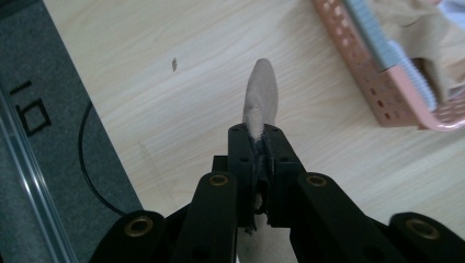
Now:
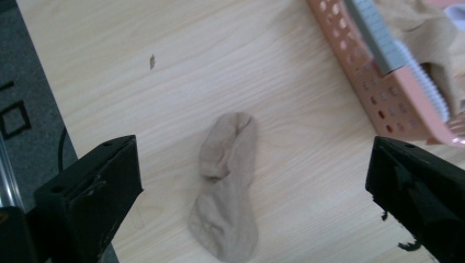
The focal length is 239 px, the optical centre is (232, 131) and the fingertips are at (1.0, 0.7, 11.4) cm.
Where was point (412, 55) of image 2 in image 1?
[405, 53]
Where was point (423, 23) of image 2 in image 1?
[418, 19]
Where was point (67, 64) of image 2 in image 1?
[100, 69]
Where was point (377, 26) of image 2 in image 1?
[374, 30]
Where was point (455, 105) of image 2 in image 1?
[443, 94]
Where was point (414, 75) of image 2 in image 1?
[406, 70]
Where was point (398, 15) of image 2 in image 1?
[396, 12]
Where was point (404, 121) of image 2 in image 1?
[399, 109]
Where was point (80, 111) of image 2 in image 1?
[115, 111]
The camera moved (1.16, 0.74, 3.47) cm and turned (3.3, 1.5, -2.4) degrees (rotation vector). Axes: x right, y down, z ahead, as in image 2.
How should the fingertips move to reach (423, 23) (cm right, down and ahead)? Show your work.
Same point in image 1: (418, 19)
Lens distortion: small
Without the rotation = (418, 19) rotated by (-3.3, -1.5, 2.4) degrees = (408, 45)
Parallax in y = 45 - 23 = 22 px
Pixels from centre = 45 - 131 = -86 px
Depth = (focal length * move down - pixels from centre * move ahead) / parallax = (239 * 0.74 - (-86) * 3.47) / 22 = (176.86 - (-298.42)) / 22 = 475.28 / 22 = 21.6 cm
Right of the camera ≈ 17.5 cm
Down from the camera ≈ -9.9 cm
From the fingertips = (right, down, depth) - fingertips = (17.5, -9.9, 21.6) - (1.0, 0.7, 11.4) = (16.5, -10.6, 10.2) cm
Is that point where the fingertips would close? no
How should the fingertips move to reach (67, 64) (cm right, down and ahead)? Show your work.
Same point in image 1: (100, 69)
Lens distortion: small
Without the rotation = (100, 69) rotated by (-3.3, -1.5, 2.4) degrees = (96, 77)
Parallax in x = 96 - 67 = 29 px
Pixels from centre = 96 - 232 = -136 px
Depth = (focal length * move right - pixels from centre * move ahead) / parallax = (239 * 1.16 - (-136) * 3.47) / 29 = (277.24 - (-471.92)) / 29 = 749.16 / 29 = 25.8 cm
Right of the camera ≈ -18.1 cm
Down from the camera ≈ -7.4 cm
From the fingertips = (right, down, depth) - fingertips = (-18.1, -7.4, 25.8) - (1.0, 0.7, 11.4) = (-19.1, -8.1, 14.4) cm
Is that point where the fingertips would close? no
